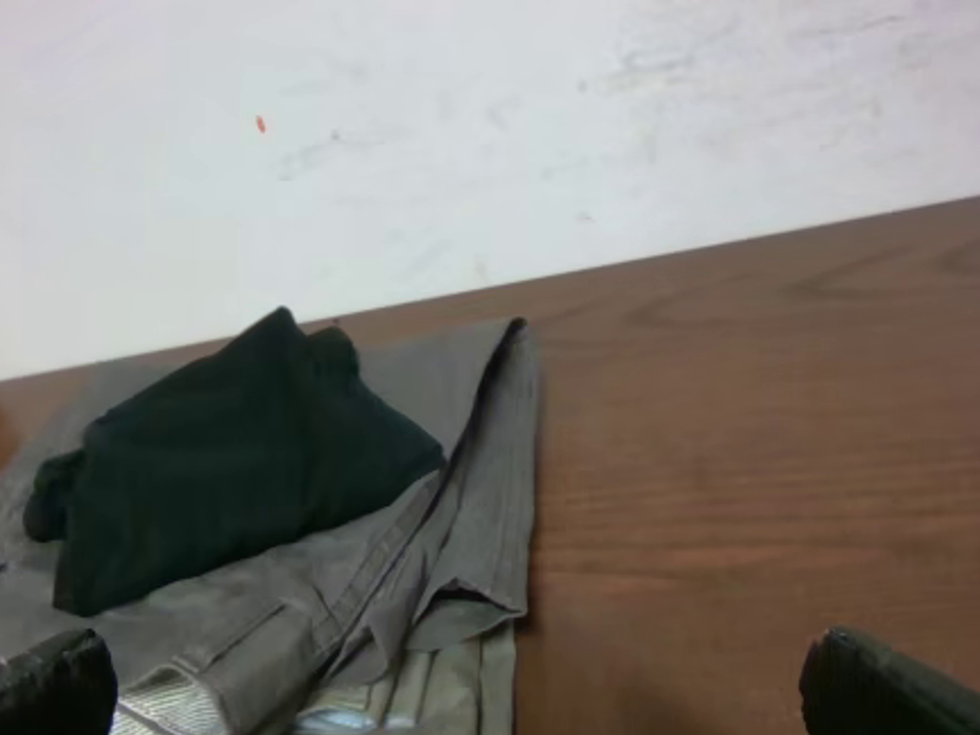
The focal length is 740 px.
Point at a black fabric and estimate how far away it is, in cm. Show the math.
Position in the image: (254, 451)
Opposite edges: (58, 570), (365, 387)
Size in pixels = sqrt((365 - 58)^2 + (570 - 387)^2) = 357 px
Real size: about 15.7 cm
Distance from the camera = focal length * real size / size in pixels = 740 * 15.7 / 357 = 32.5 cm
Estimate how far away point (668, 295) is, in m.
0.53
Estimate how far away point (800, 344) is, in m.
0.44
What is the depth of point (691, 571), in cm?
31.3
